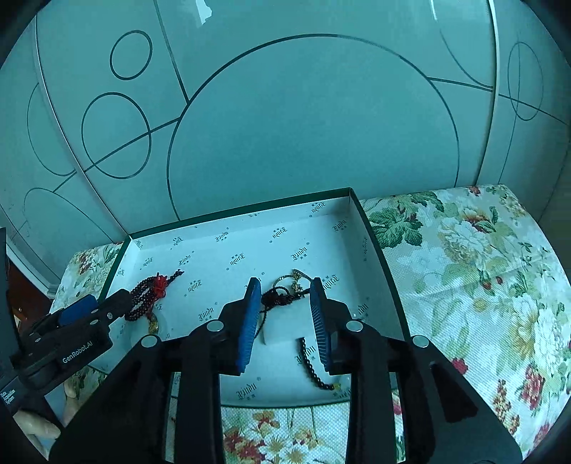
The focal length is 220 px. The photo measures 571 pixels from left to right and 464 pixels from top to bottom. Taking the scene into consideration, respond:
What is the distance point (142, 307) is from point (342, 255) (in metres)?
0.24

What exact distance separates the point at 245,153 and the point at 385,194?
0.22 metres

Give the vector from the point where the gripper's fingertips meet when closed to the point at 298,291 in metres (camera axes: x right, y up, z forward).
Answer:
(0.010, -0.020, 0.068)

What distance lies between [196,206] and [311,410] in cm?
32.4

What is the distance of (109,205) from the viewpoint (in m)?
0.32

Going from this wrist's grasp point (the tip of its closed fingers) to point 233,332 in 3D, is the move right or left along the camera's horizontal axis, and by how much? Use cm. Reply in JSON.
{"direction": "left", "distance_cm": 2.2}

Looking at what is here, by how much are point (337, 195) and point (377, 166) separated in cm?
9.8

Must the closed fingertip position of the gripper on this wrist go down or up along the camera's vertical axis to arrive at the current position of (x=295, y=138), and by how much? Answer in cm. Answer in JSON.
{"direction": "up", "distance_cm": 15.5}

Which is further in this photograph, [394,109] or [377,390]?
[394,109]

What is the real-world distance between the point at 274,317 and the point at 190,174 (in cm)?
23.3

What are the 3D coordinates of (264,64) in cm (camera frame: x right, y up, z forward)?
(-2.4, 18.8, 19.7)

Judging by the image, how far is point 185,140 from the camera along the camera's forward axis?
259mm

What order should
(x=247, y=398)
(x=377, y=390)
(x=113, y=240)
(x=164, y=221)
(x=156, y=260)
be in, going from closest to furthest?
(x=377, y=390) → (x=247, y=398) → (x=156, y=260) → (x=164, y=221) → (x=113, y=240)

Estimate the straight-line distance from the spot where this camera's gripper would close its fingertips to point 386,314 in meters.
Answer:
0.10

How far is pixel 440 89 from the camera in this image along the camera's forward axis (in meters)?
0.20

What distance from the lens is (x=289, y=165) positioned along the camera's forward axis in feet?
0.96

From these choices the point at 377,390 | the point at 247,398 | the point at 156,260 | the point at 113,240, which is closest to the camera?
the point at 377,390

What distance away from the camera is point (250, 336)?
8.6cm

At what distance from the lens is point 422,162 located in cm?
28.5

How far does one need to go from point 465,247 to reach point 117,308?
361mm

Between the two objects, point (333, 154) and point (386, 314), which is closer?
point (386, 314)

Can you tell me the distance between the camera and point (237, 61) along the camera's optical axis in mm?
192

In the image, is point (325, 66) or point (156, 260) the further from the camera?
point (156, 260)

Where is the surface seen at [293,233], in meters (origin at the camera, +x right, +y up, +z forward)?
(0.008, -0.004, 0.262)

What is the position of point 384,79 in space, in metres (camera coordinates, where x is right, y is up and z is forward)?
(0.122, 0.186, 0.204)

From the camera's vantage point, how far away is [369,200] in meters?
0.28

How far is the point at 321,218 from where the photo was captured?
269 mm
